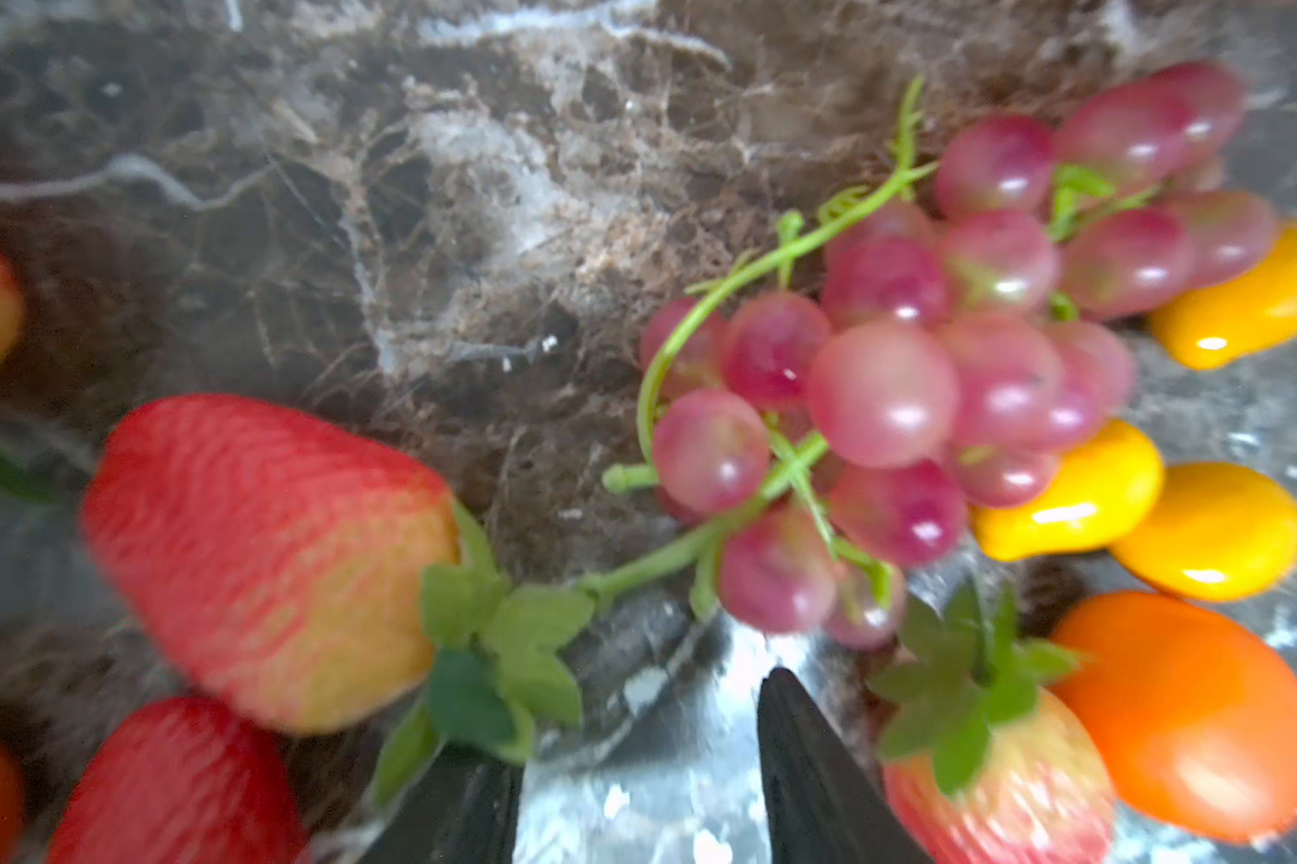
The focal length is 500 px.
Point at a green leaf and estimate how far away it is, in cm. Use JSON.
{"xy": [470, 712], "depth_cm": 7.1}
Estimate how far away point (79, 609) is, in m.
0.089
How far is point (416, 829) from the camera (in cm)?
6.0
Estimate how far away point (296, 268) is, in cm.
9.3
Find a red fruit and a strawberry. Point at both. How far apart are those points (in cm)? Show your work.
Red fruit: at (185, 793), depth ~ 7.5 cm
Strawberry: at (265, 531), depth ~ 6.8 cm
Offset in the image plane ~ 4.2 cm
Depth offset = 7.5 - 6.8 = 0.7 cm
Straight-line distance = sqrt(offset in the image plane**2 + depth offset**2) = sqrt(4.2**2 + 0.7**2) = 4.3 cm
